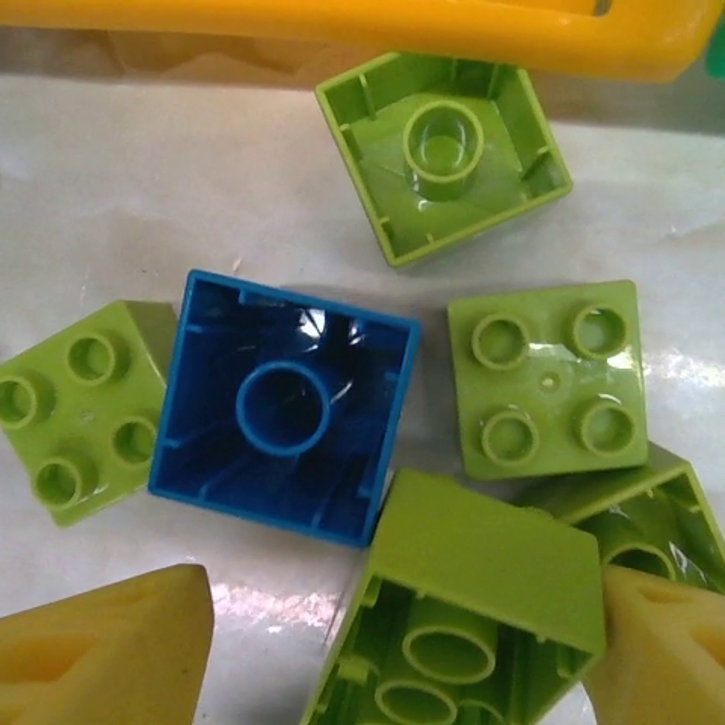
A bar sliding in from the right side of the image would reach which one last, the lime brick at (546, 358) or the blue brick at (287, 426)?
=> the blue brick
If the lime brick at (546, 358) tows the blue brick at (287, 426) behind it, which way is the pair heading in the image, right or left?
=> right
